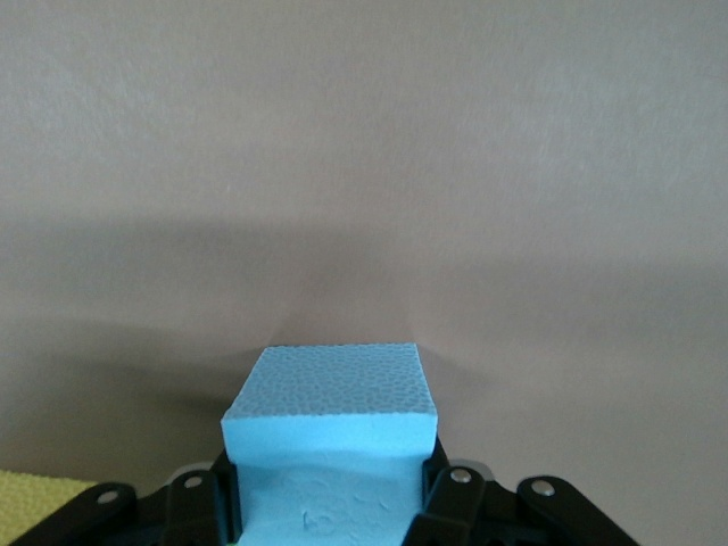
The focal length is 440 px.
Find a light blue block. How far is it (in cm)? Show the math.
Pixel: (330, 425)
Opposite edges: (225, 444), (433, 444)
Span in the image = 433 - 225 = 208 px
Physical span ~ 5.7 cm
Depth = focal length * physical span / span in the image = 440 * 5.7 / 208 = 12.1 cm
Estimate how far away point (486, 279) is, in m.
0.17
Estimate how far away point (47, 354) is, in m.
0.18
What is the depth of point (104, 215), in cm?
16.9
